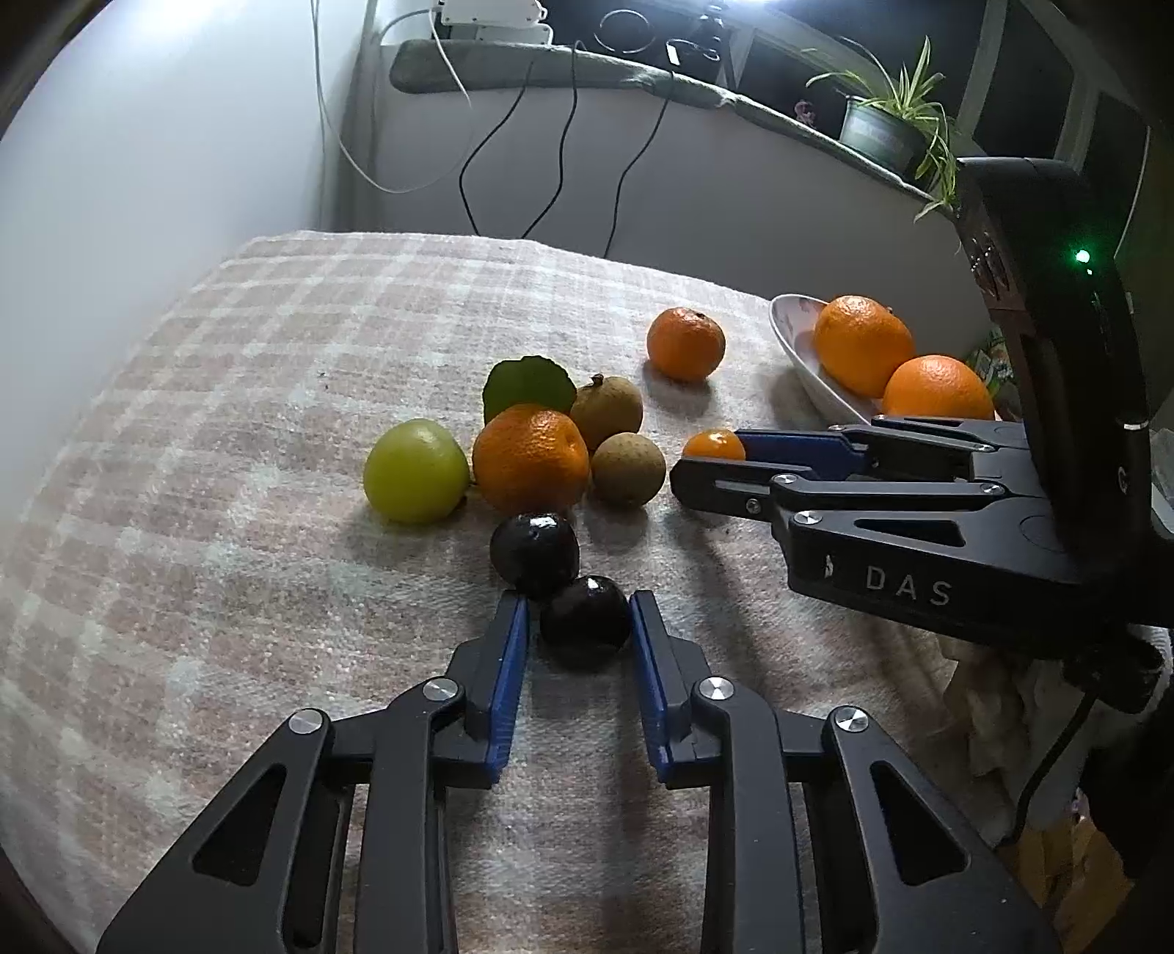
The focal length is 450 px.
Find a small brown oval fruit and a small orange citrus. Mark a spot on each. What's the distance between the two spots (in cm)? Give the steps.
Small brown oval fruit: at (629, 468), depth ~ 14.6 cm
Small orange citrus: at (532, 461), depth ~ 12.9 cm
Difference in the image plane ~ 3.0 cm
Depth difference = 14.6 - 12.9 = 1.7 cm
Total distance = sqrt(difference in the image plane**2 + depth difference**2) = sqrt(3.0**2 + 1.7**2) = 3.4 cm
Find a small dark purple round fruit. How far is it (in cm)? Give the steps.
Pixel: (532, 548)
Opposite edges: (501, 576), (572, 527)
Apparent size = sqrt((572 - 501)**2 + (576 - 527)**2) = 86 px
Actual size ~ 2.4 cm
Depth = focal length * actual size / apparent size = 450 * 2.4 / 86 = 12.6 cm
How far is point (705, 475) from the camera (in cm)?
14.9
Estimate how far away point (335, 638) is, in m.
0.106
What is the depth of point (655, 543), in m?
0.150
